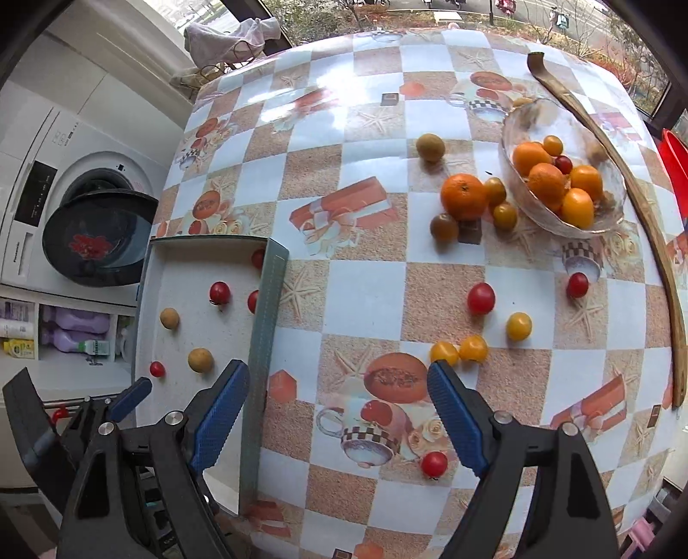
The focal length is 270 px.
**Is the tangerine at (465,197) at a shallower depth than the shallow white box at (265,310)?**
Yes.

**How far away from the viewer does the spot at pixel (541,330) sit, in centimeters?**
16cm or so.

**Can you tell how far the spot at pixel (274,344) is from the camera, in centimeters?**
That's 24cm.

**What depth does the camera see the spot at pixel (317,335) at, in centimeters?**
About 23cm from the camera.

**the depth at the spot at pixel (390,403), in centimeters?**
I'd say 20cm.

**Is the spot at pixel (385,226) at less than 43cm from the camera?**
Yes.

